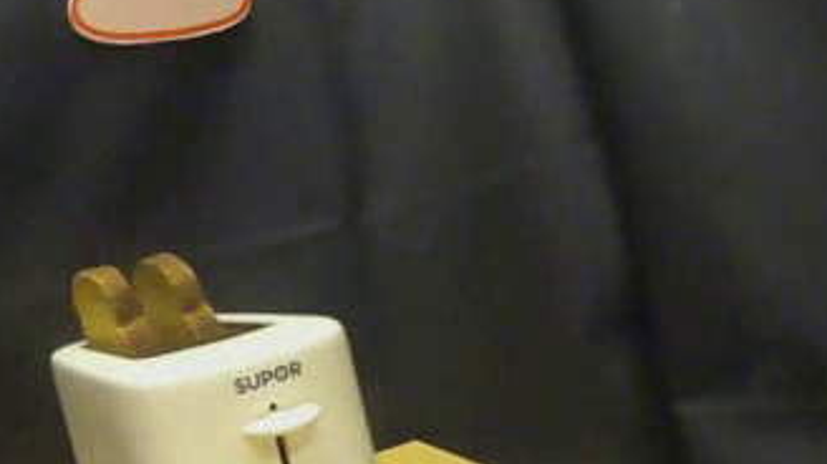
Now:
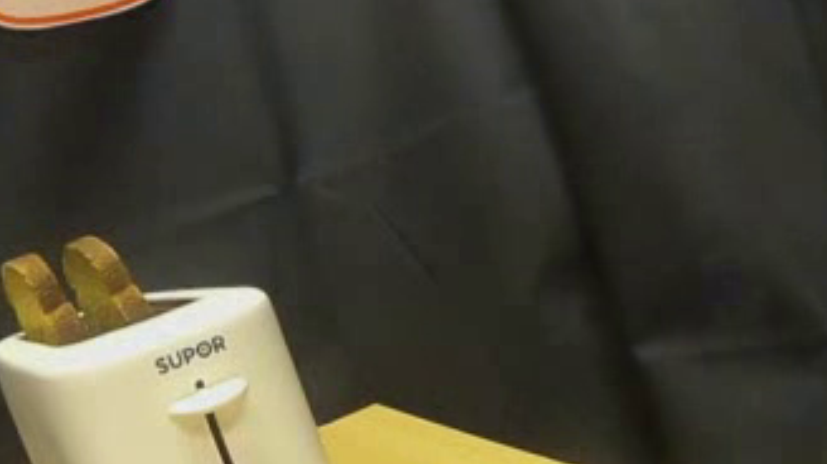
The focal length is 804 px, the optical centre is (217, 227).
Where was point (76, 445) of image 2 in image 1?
[140, 455]
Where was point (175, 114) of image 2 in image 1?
[248, 139]
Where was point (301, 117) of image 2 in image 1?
[370, 151]
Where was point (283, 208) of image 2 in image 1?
[345, 240]
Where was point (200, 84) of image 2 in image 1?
[275, 112]
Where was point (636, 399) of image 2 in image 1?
[672, 453]
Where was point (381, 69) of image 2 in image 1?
[454, 111]
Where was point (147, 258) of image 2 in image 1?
[215, 279]
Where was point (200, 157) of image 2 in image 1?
[269, 183]
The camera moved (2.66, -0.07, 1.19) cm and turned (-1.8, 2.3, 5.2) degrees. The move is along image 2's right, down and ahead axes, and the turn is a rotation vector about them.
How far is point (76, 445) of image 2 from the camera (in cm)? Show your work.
In image 1: (140, 455)
Lens distortion: too large to triangulate
Depth by eye ≈ 35.7 cm
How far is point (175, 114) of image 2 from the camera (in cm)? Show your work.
In image 1: (248, 139)
Lens distortion: too large to triangulate
Depth by eye ≈ 67.2 cm
